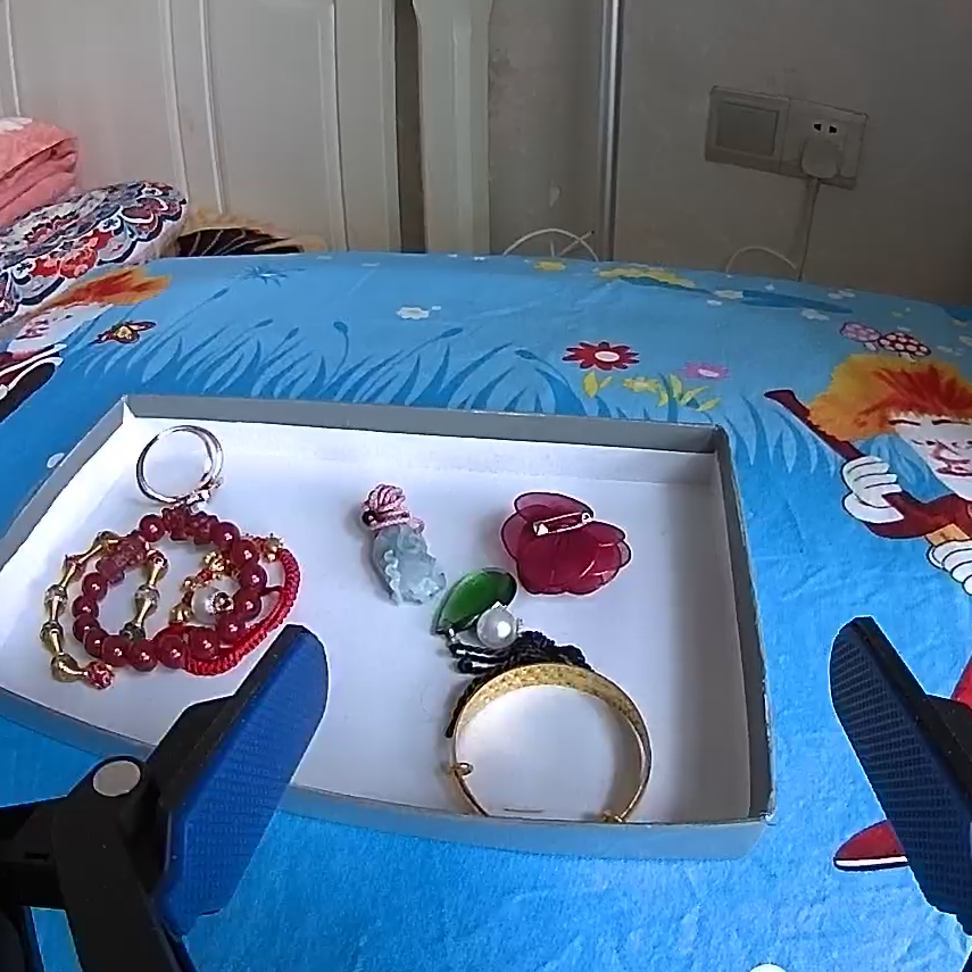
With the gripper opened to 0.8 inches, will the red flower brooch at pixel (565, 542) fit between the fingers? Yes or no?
no

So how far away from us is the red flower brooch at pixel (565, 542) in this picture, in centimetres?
24.1

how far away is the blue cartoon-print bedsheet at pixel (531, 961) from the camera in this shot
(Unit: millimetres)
149

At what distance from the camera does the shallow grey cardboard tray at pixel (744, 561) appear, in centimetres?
23.0

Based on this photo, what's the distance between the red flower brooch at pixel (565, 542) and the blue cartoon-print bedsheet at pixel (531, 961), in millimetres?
138

